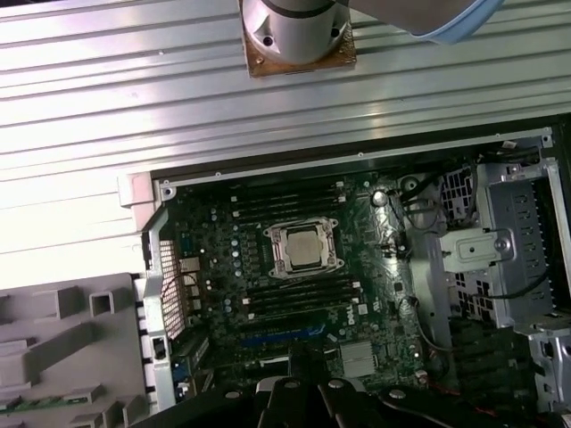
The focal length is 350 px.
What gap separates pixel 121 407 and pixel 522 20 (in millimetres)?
805

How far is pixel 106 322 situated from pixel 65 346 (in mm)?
64

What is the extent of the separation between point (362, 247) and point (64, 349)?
0.399 m

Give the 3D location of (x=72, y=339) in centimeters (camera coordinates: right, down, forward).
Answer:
(-27.2, 15.5, 44.7)

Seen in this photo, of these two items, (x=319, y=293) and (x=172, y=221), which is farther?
(x=319, y=293)

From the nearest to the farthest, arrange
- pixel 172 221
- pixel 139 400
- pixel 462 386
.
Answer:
pixel 172 221 < pixel 462 386 < pixel 139 400

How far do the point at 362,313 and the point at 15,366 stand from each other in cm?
39.7

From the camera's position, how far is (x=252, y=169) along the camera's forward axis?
1.102 ft

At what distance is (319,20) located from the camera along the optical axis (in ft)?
1.409

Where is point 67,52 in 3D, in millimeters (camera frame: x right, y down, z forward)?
(-322, -245, 514)

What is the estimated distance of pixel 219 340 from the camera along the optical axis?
1.557 feet

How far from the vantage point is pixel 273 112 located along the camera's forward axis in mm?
519

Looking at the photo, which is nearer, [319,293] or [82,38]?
[319,293]

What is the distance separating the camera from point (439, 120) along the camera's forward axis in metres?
0.523

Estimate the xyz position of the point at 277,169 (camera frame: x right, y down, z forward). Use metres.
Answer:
(-0.008, -0.046, 0.337)

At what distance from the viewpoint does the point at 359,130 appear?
520 mm

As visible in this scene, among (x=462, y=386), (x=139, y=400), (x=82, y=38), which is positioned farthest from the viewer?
(x=82, y=38)

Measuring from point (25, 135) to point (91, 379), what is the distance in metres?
0.361

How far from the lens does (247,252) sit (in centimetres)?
48.0

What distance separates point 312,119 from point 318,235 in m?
0.174

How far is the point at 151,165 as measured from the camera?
20.11 inches

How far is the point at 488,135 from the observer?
0.342 meters
